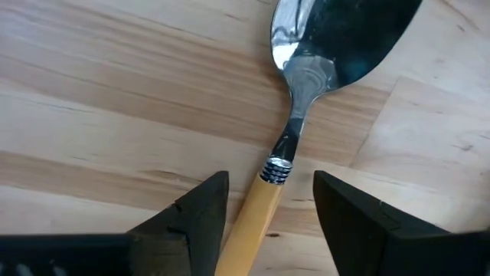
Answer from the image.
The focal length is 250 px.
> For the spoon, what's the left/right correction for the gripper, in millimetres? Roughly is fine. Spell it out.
right: seven millimetres
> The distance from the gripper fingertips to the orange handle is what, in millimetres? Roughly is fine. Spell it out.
nineteen millimetres
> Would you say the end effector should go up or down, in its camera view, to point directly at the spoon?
up
